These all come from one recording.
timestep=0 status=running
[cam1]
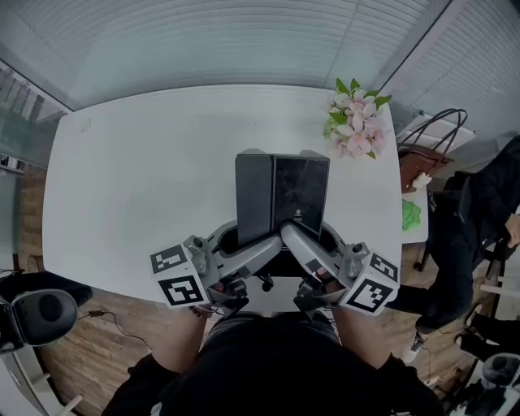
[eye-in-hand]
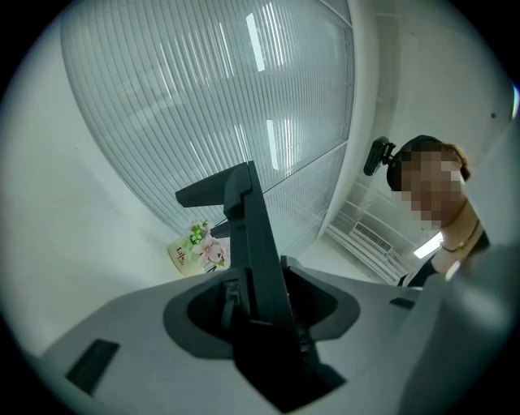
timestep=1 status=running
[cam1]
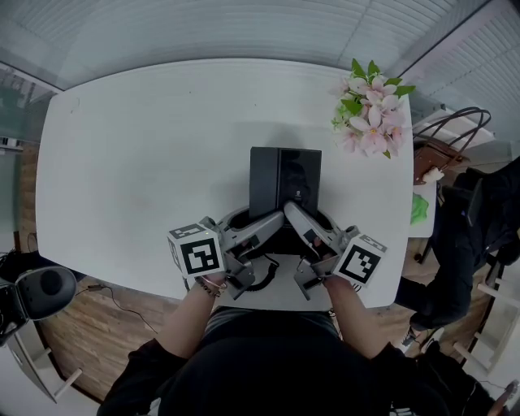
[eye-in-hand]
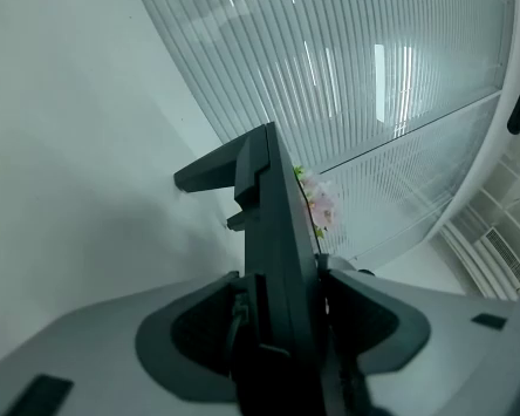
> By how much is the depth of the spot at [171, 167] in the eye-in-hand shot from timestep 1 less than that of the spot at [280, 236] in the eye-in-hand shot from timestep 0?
98.6 cm.
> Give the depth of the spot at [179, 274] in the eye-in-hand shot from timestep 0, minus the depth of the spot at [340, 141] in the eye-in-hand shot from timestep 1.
-21.9 cm.
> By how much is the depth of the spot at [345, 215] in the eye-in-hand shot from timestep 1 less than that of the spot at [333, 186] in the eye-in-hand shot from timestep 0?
66.3 cm.
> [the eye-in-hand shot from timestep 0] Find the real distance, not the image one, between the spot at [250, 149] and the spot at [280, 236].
90.4 cm.
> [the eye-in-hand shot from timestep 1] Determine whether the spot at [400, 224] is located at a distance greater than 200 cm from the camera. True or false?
False.
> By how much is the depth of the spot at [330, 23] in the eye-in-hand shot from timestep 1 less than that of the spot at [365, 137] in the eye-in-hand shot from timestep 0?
109.5 cm.
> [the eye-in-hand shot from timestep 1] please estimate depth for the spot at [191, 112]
30.5 cm.
